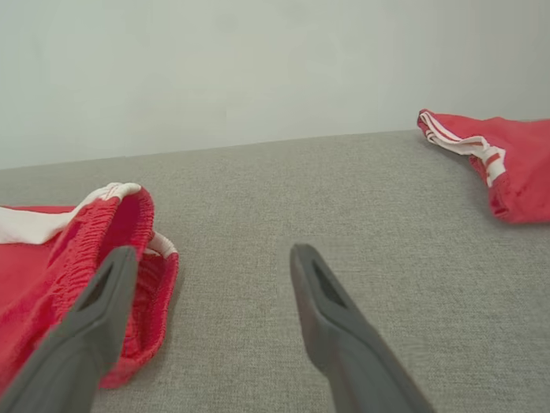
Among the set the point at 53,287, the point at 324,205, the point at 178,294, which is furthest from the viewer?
the point at 324,205

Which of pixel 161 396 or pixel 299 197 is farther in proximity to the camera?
pixel 299 197

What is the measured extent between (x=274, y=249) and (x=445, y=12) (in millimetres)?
471

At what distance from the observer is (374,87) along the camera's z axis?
61.8 cm

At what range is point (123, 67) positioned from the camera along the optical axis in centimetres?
61.5

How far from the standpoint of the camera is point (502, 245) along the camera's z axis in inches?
10.48

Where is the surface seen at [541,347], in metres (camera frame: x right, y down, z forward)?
(0.133, 0.071, 0.201)

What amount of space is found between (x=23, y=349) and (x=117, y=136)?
555 millimetres

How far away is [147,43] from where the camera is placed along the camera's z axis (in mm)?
599

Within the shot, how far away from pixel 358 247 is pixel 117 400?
0.587 feet

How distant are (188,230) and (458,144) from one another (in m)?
0.25

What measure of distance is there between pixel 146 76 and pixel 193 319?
50.6 cm

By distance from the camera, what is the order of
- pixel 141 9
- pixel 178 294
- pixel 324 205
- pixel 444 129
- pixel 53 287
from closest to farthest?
pixel 53 287 → pixel 178 294 → pixel 324 205 → pixel 444 129 → pixel 141 9

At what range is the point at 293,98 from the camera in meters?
0.63

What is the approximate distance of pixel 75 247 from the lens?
0.627 ft

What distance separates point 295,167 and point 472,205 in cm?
15.8

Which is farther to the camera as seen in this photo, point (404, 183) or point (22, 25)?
point (22, 25)

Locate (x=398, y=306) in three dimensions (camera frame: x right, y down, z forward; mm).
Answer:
(70, 57, 227)

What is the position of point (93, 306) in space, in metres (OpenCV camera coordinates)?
(-0.040, 0.022, 0.080)

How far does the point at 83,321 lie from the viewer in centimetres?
7.5

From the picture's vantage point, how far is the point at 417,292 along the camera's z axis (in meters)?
0.24

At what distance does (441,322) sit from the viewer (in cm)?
21.7

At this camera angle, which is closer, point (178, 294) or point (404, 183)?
point (178, 294)
